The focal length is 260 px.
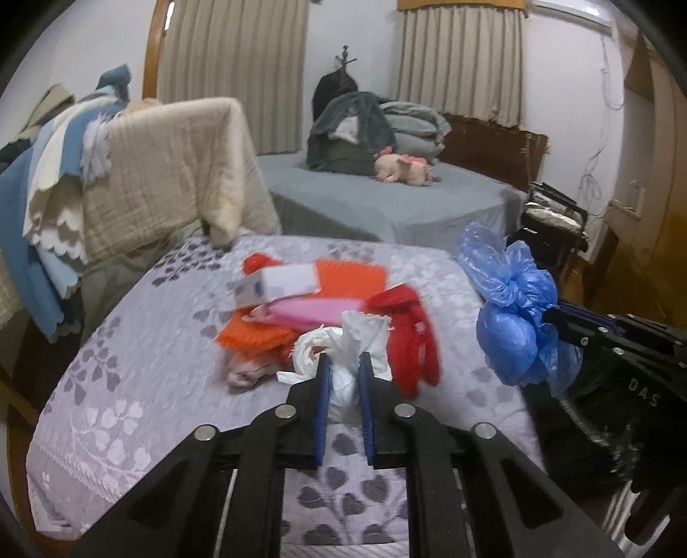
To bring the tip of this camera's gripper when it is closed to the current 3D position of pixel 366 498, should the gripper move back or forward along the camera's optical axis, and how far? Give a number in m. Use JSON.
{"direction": "forward", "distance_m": 0.025}

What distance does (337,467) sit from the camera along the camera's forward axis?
17.8 cm

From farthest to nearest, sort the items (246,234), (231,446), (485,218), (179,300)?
(485,218), (246,234), (179,300), (231,446)

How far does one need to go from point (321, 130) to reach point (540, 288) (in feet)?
4.857

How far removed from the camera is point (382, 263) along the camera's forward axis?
44.5cm

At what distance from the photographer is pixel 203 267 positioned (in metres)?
0.405

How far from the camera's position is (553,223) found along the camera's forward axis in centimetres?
111.2

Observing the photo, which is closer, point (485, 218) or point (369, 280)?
point (369, 280)

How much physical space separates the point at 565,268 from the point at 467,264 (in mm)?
2223

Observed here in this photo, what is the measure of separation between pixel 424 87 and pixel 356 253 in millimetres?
2762

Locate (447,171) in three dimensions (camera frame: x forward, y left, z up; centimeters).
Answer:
(177.4, -80.4, 93.6)

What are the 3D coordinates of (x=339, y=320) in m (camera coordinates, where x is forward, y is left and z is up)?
(0.200, 0.003, -0.021)

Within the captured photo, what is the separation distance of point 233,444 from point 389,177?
52.55 inches

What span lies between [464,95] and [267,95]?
75.67 inches

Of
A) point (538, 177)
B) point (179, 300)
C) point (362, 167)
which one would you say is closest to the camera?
point (179, 300)

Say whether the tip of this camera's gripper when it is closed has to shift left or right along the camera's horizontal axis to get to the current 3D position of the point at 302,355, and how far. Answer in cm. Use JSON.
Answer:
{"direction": "left", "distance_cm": 2.2}

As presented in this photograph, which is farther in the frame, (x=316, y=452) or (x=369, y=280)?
(x=369, y=280)

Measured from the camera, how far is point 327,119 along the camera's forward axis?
1.252 m

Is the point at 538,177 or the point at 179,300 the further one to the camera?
the point at 538,177

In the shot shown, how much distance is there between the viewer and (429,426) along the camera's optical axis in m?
0.066

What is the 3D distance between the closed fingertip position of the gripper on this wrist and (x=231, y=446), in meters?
0.077

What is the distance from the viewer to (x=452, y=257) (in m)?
0.473

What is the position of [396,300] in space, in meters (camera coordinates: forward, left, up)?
(0.277, -0.057, -0.008)

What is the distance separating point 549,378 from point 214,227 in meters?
0.529

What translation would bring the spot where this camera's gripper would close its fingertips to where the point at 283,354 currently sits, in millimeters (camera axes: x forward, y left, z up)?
(92, 52, -20)

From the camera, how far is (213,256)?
1.425ft

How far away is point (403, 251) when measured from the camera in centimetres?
48.6
